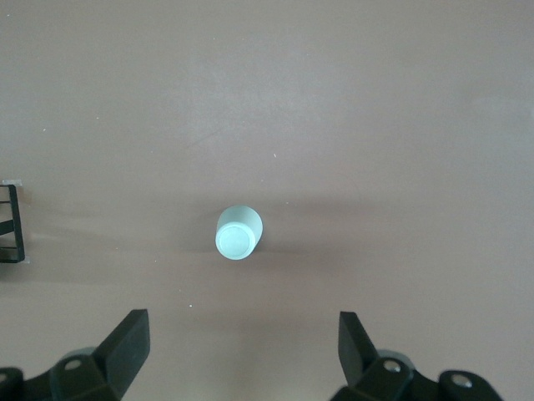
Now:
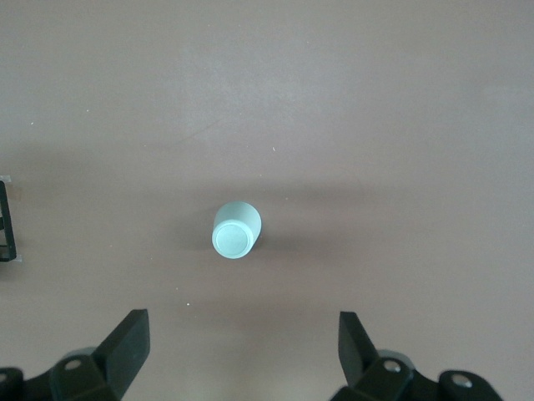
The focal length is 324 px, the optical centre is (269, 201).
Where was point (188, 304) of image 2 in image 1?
[190, 306]
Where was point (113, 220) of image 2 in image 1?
[120, 223]
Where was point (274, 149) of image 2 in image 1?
[275, 155]
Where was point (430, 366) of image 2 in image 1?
[430, 367]
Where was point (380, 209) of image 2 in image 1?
[376, 213]
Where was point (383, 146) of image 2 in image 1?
[379, 153]
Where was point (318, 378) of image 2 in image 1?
[317, 381]
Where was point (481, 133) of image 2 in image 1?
[472, 141]
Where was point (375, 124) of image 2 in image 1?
[372, 132]
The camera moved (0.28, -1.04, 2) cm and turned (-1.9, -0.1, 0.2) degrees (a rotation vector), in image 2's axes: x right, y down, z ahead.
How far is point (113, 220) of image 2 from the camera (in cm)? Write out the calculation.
In image 1: (120, 223)
Lens distortion: small
Without the rotation = (120, 223) rotated by (1.9, 0.1, -0.2) degrees = (121, 213)
Disparity in x = 121 - 113 = 8 px, too small to triangulate
Depth by eye ≈ 52.1 cm
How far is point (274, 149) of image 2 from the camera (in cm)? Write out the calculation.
In image 1: (275, 155)
Lens distortion: small
Without the rotation = (275, 155) rotated by (1.9, 0.1, -0.2) degrees = (275, 144)
Disparity in y = 144 - 149 = -5 px, too small to triangulate
Depth by eye ≈ 49.7 cm
